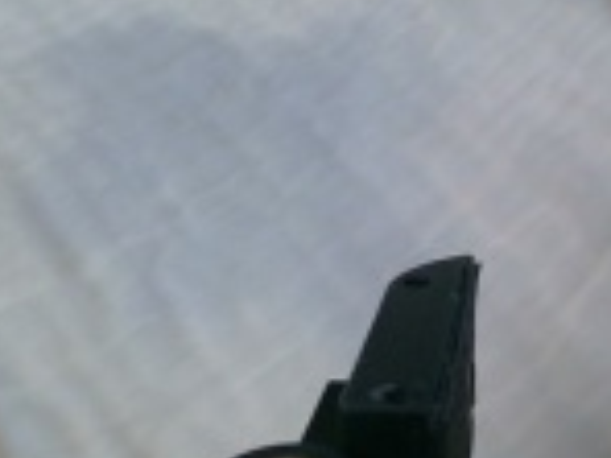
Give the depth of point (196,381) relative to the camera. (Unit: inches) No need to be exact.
7
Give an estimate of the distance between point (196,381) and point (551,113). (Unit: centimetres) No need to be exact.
9
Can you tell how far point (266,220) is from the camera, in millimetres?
183
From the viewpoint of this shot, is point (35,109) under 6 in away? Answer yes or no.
No
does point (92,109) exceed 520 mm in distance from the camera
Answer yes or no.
No
